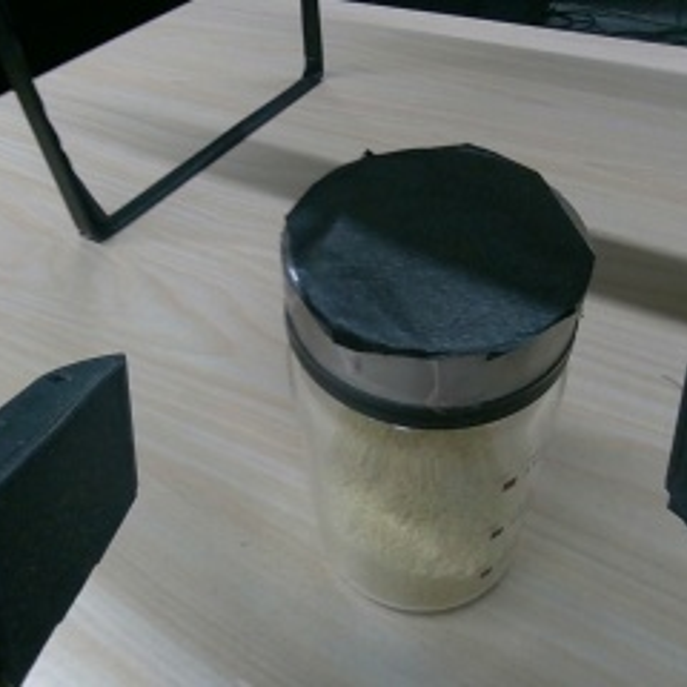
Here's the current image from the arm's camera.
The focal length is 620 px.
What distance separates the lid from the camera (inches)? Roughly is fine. Its depth is about 4 inches.
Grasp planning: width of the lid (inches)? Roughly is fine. Close to 2 inches.
